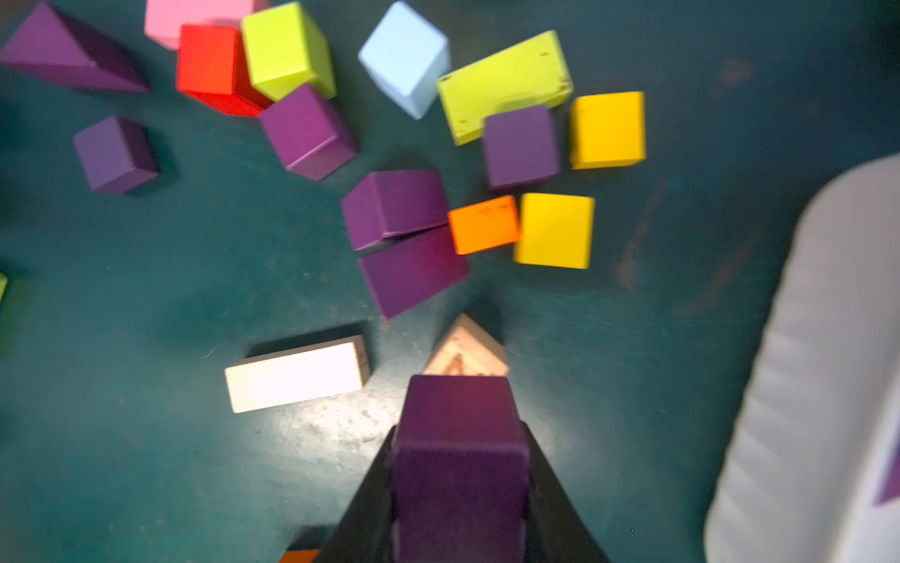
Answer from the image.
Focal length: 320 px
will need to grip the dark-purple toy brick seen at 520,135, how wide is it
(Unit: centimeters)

3.2 centimeters

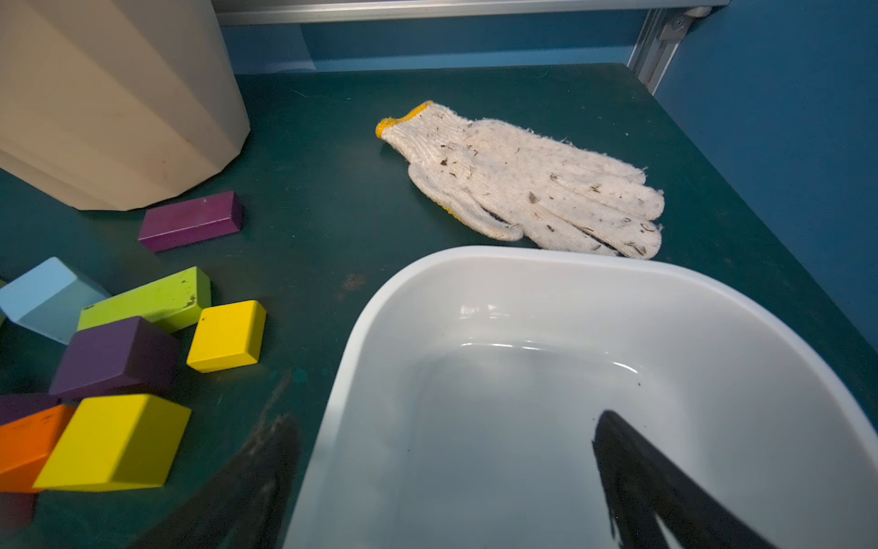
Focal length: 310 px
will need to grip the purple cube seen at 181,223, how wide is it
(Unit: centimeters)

3.0 centimeters

